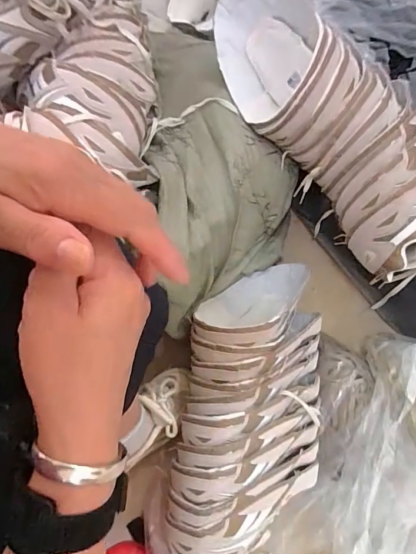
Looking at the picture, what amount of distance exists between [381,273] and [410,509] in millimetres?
334

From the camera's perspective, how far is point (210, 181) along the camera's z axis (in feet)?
1.815

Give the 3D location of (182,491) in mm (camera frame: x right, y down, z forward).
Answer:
(-36, 305, 498)

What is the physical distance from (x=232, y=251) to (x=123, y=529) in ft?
1.648

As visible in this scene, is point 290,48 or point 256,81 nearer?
point 290,48

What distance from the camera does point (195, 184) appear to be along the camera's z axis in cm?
55.1

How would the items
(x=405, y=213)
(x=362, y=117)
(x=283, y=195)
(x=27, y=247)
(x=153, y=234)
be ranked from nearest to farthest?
1. (x=27, y=247)
2. (x=153, y=234)
3. (x=405, y=213)
4. (x=362, y=117)
5. (x=283, y=195)

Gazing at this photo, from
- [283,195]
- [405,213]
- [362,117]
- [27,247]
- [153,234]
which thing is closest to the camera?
[27,247]

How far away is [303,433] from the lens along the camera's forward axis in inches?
21.75

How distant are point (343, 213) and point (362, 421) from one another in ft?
1.040

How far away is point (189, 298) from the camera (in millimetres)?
556

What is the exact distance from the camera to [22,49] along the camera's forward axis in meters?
0.516

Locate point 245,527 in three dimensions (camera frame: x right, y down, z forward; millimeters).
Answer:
(52, 346, 478)

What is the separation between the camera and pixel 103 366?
18.4 cm

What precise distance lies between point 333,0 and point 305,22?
31.5 cm

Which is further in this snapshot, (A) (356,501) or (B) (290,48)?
(B) (290,48)

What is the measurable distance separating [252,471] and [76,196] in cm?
45.4

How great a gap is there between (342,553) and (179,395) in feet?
1.093

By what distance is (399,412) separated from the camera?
1.772 ft

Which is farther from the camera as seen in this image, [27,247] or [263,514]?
[263,514]

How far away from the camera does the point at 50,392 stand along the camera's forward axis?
0.599 feet

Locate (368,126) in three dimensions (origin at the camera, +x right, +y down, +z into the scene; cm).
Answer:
(22.6, -20.5, 54.0)

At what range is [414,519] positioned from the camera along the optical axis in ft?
1.576
